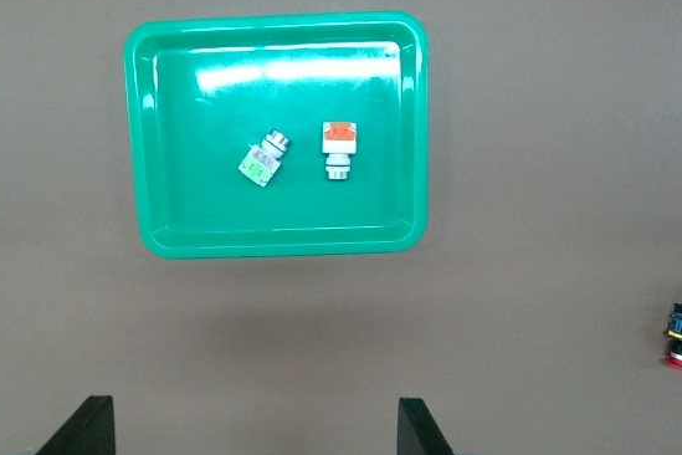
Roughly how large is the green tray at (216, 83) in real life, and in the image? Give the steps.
Physical size ≈ 33.0 cm
Edges: (131, 140), (426, 130)
Size in pixels = √((426 − 131)² + (140 − 130)²) = 295 px
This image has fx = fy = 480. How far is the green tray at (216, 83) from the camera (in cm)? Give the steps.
Distance from the camera = focal length × physical size / size in pixels = 480 × 33.0 / 295 = 53.7 cm
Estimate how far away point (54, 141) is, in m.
0.57
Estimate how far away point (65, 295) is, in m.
0.60
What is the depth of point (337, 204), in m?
0.57
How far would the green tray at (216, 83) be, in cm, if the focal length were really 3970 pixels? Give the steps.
Distance from the camera = focal length × physical size / size in pixels = 3970 × 33.0 / 295 = 444.1 cm
